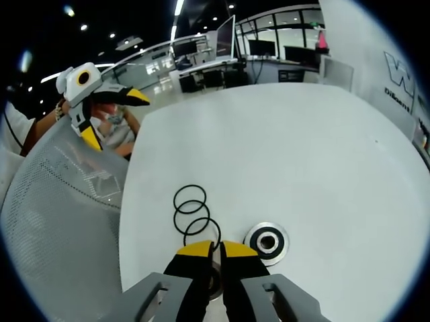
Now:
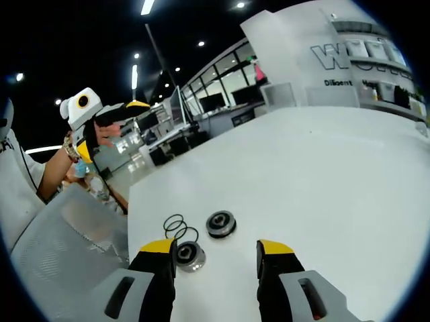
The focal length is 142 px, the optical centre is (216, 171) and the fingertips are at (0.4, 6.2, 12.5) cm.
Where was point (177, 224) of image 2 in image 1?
[194, 206]
